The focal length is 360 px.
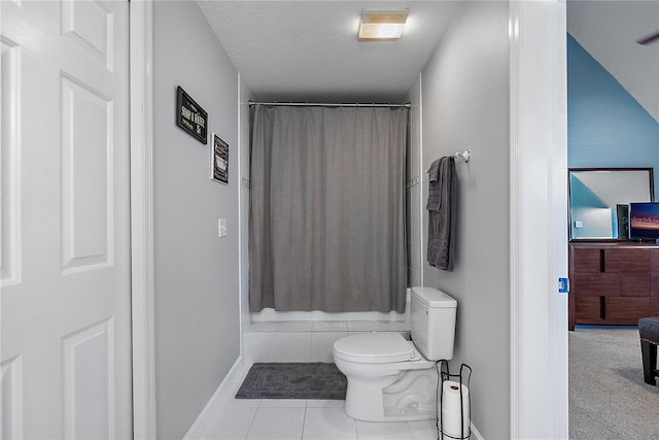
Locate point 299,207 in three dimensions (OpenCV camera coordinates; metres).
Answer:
(-0.27, -0.11, 3.26)

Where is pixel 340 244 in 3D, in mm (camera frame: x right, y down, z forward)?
(98, 225, 3281)

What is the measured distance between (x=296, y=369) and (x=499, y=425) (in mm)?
1628

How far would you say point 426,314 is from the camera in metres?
2.02

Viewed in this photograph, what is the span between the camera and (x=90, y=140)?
1.17 meters

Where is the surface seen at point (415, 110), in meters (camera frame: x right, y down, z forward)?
(0.72, -0.91, 3.02)

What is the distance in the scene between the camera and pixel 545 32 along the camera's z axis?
4.48ft

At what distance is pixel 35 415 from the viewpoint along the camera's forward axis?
0.95m

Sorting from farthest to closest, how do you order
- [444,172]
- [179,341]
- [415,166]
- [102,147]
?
1. [415,166]
2. [444,172]
3. [179,341]
4. [102,147]

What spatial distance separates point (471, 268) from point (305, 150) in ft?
6.34

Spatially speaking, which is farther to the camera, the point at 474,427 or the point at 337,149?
the point at 337,149

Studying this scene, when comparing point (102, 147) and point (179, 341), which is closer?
point (102, 147)

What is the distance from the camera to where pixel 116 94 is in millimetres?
1296

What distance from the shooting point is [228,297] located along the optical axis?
2498 mm

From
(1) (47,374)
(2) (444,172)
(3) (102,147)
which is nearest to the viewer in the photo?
(1) (47,374)

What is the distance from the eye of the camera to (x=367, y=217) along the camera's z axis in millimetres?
3275

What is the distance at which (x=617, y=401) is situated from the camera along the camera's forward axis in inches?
86.7

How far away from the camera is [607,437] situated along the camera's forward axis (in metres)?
1.85

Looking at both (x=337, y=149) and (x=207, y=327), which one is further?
(x=337, y=149)

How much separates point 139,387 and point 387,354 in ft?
4.11

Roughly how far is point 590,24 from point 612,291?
256cm

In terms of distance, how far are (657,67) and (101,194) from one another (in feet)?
10.1

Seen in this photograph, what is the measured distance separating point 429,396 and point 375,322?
1.18m
